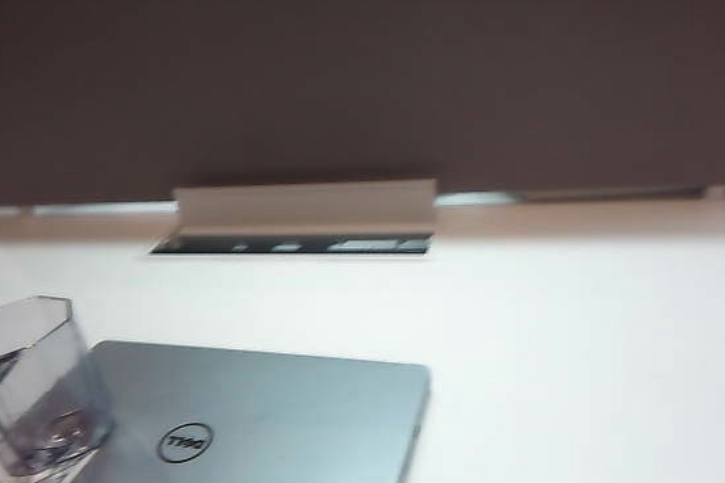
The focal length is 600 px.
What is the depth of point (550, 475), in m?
0.39
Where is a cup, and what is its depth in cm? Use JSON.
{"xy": [29, 385], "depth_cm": 39.0}
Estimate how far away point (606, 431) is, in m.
0.42
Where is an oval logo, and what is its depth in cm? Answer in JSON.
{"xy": [183, 444], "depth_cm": 43.9}
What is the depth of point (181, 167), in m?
0.86
